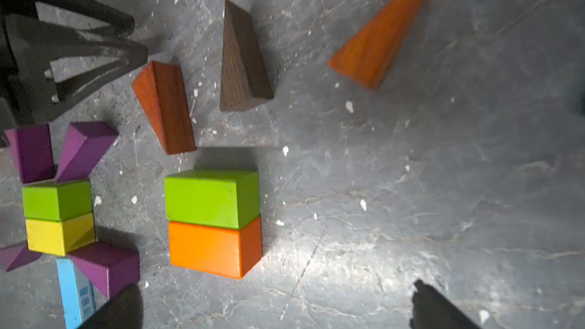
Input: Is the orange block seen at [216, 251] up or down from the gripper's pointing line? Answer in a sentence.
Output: Shift down.
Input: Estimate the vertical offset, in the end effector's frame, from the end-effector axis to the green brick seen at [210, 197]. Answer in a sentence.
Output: Go 1.2 inches down.
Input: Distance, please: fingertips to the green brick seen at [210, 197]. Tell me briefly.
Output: My estimate: 4.1 inches.
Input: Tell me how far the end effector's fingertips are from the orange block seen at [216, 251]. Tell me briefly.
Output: About 4.1 inches straight-line.
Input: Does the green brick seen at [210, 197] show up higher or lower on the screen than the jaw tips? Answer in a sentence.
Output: In the 2D image, the green brick seen at [210, 197] appears higher than the jaw tips.
